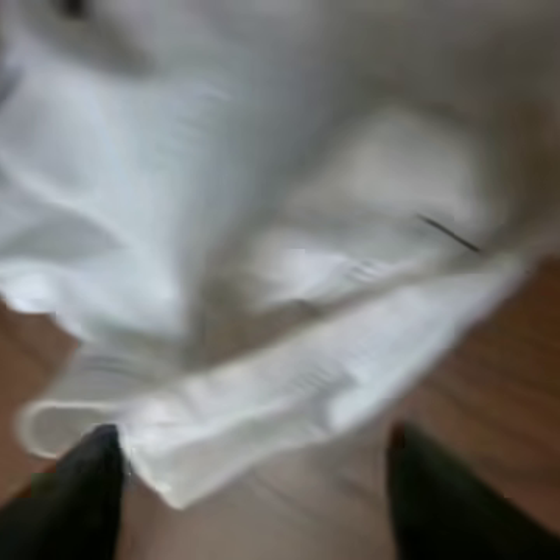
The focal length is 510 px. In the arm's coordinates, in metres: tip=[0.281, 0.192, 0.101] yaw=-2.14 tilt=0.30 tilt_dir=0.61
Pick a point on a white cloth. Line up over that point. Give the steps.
White cloth: at (184, 98)
Spot straight below the gripper: (331, 280)
Error right in the picture ≈ -0.056 m
Error up in the picture ≈ 0.067 m
Picture right, in the arm's axes = (cos(yaw), sin(yaw)) = (cos(-2.14), sin(-2.14)) = (-0.539, -0.842)
Picture up, in the arm's axes = (-sin(yaw), cos(yaw)) = (0.842, -0.539)
Move = error right × picture right + error up × picture up = -0.056 × (-0.539, -0.842) + 0.067 × (0.842, -0.539) = (0.087, 0.011) m
Target = tip + move = (0.281, 0.192) + (0.087, 0.011) = (0.368, 0.203) m
Length of the move = √(0.087² + 0.011²) = 0.088 m
Lined up already (within 0.02 m)? 0.088 ≥ 0.02, so no
